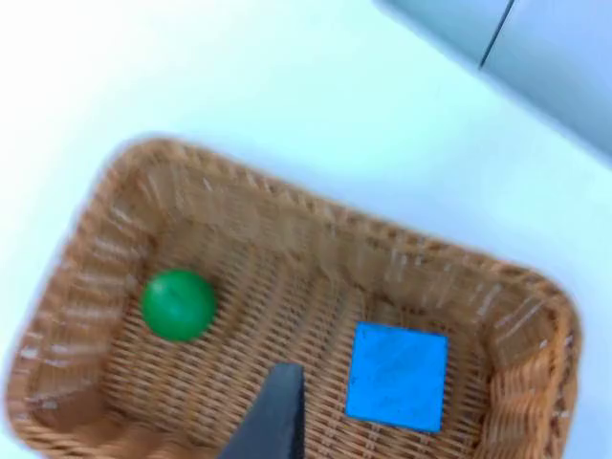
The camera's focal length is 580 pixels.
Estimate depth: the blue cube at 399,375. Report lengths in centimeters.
The range from the camera to the blue cube at 399,375 is 30.3cm.
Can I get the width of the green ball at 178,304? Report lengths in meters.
The green ball at 178,304 is roughly 0.043m across.
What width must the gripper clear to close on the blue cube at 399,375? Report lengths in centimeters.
The real-world width of the blue cube at 399,375 is close to 4.9cm.
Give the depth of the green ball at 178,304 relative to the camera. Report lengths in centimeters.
Along the camera's viewing axis, the green ball at 178,304 is 33.4cm out.
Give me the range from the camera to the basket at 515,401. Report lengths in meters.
From the viewpoint of this photo, the basket at 515,401 is 0.334m away.
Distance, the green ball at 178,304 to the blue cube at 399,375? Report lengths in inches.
In the real scene, the green ball at 178,304 and the blue cube at 399,375 are separated by 5.1in, point to point.
